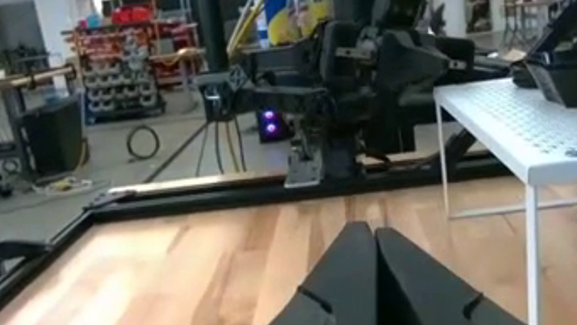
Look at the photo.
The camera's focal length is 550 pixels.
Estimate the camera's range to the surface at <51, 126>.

3.53 metres

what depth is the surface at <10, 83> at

3.59 metres

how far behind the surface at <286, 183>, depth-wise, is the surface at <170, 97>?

3.66 metres

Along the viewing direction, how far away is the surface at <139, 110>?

4.23 metres

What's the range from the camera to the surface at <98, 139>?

4.13 metres

